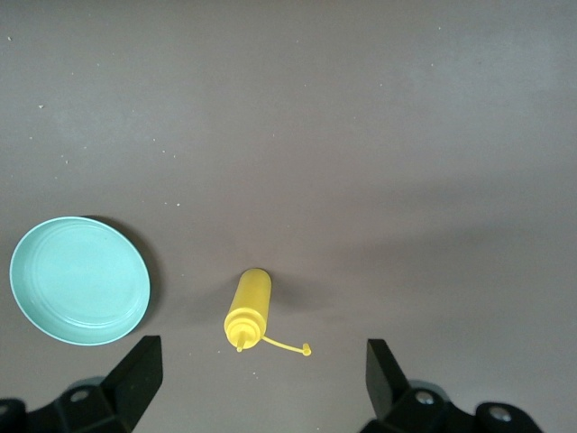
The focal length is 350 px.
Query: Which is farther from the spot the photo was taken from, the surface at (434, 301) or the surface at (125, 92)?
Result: It's the surface at (434, 301).
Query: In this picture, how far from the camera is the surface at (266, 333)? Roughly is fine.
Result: Somewhere near 55 cm.
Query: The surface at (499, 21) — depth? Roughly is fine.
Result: Estimated at 46 cm.
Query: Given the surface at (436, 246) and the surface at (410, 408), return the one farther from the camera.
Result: The surface at (436, 246) is the farther one.
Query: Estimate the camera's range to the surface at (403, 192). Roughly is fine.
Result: Somewhere near 50 cm.
